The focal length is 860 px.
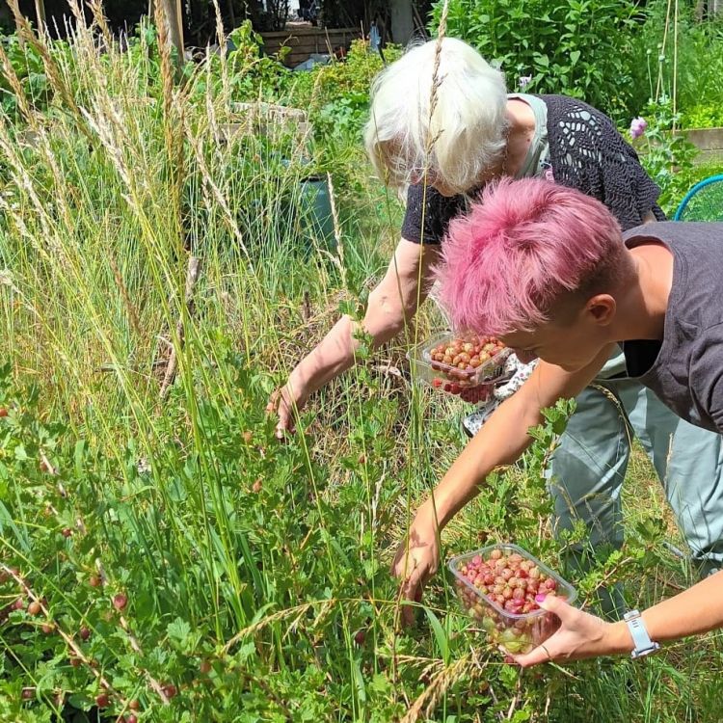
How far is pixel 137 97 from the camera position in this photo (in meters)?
3.08

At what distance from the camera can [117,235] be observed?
3260 mm

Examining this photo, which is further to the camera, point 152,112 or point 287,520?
point 152,112

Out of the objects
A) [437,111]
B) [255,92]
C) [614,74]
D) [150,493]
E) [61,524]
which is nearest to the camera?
[61,524]

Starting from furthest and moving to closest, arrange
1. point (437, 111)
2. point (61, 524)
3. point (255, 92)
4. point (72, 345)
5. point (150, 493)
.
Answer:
point (255, 92) > point (72, 345) > point (437, 111) > point (150, 493) > point (61, 524)

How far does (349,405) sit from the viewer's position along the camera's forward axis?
2.10 meters

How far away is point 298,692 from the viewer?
1227mm

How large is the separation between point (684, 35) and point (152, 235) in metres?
7.84

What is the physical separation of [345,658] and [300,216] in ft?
7.12

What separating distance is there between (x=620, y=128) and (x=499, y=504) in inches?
225

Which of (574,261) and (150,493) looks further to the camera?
(150,493)

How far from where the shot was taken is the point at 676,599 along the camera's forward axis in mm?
1358

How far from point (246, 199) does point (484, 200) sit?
208 centimetres

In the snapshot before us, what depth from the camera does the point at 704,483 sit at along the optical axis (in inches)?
85.2

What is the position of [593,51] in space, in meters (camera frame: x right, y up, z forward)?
(1.62, 2.17, 6.04)

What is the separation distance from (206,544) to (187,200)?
247cm

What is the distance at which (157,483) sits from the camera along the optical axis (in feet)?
4.93

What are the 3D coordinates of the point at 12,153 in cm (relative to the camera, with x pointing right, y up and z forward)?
(-60, 36, 148)

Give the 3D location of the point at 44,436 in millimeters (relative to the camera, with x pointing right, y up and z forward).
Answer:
(-522, -123, 1425)

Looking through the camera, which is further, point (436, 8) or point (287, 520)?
point (436, 8)

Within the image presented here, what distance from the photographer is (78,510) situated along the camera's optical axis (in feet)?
4.29

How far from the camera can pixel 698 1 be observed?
849 cm

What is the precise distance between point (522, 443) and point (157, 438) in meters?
0.73
